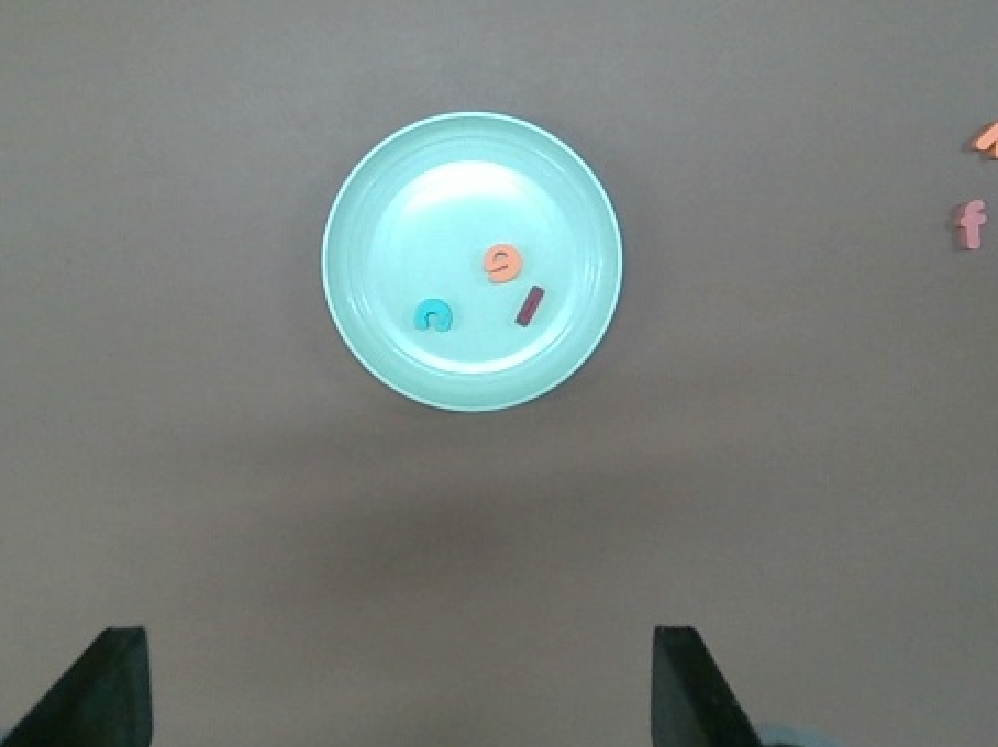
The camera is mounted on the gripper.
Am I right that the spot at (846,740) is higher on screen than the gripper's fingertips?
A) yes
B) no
B
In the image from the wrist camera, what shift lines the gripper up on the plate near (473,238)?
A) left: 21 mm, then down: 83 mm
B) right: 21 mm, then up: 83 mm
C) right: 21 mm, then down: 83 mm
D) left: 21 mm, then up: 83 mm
B
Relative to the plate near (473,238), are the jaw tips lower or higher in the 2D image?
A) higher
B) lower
B
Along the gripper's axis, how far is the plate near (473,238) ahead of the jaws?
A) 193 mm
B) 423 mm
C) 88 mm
B
